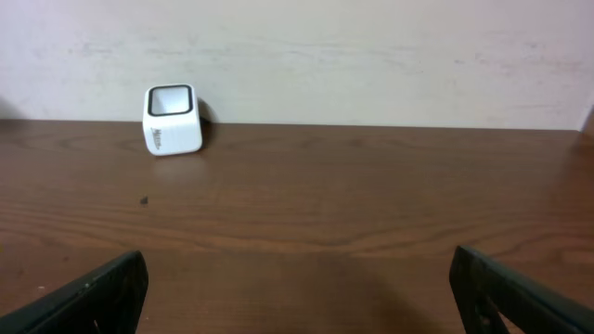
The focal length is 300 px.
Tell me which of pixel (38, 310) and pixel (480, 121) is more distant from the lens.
pixel (480, 121)
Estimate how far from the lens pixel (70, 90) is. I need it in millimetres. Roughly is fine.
600
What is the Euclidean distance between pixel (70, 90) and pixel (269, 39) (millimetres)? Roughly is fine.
420
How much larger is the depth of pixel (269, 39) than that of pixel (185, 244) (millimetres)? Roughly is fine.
203
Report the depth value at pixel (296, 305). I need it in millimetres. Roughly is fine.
263
